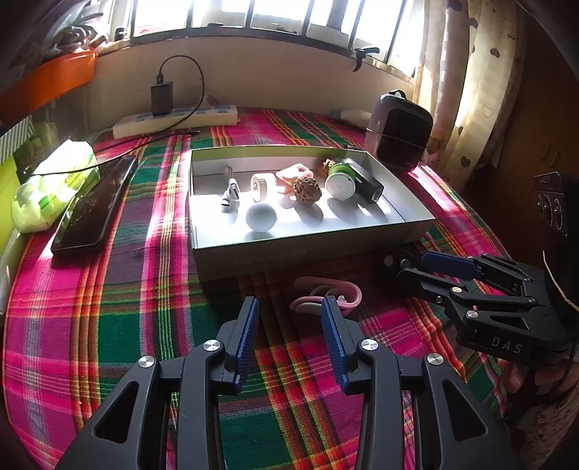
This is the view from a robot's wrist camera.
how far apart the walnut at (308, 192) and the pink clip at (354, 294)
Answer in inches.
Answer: The distance is about 4 in.
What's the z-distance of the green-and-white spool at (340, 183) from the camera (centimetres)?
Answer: Its depth is about 23 cm.
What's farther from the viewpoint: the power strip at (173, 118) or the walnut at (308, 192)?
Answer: The power strip, it's more distant.
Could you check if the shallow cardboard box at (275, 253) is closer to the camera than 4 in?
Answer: no
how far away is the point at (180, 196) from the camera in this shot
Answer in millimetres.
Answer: Estimated at 209 mm.
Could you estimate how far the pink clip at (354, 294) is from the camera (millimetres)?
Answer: Somewhere near 151 mm.
